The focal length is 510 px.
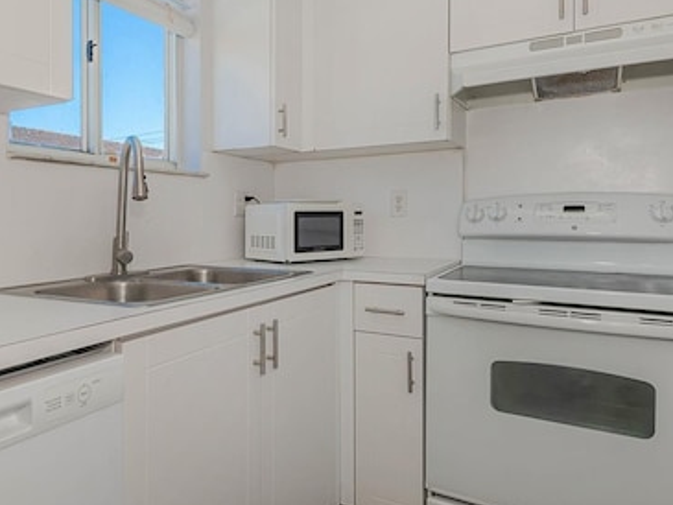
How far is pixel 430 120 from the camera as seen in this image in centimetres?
208

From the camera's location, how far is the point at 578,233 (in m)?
2.03

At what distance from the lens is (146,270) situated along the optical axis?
5.92 feet

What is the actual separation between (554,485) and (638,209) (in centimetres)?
100

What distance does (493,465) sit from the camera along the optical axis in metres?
1.72

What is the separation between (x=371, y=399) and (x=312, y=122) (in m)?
1.20

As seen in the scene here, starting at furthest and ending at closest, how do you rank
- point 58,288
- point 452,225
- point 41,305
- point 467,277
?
point 452,225 > point 467,277 > point 58,288 > point 41,305

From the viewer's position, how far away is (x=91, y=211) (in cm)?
160

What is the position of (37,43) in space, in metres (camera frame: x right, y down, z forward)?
(-0.70, -0.49, 1.09)

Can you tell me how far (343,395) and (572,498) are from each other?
0.75 metres

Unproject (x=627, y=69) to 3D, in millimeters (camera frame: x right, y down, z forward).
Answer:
(1003, -652, 1939)

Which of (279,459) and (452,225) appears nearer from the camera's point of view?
(279,459)

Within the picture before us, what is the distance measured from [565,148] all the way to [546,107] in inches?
7.3

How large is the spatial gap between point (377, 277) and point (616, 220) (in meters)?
0.88

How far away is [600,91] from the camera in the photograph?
212cm

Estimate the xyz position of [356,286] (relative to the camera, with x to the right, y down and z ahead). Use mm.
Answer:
(62, 122, 1946)

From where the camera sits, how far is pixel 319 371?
1.82m

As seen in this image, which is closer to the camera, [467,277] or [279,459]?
[279,459]

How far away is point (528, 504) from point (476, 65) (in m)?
1.48

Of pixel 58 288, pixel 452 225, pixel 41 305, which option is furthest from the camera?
pixel 452 225

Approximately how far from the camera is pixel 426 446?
183 centimetres

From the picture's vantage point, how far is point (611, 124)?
215cm

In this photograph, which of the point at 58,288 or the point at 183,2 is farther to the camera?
the point at 183,2
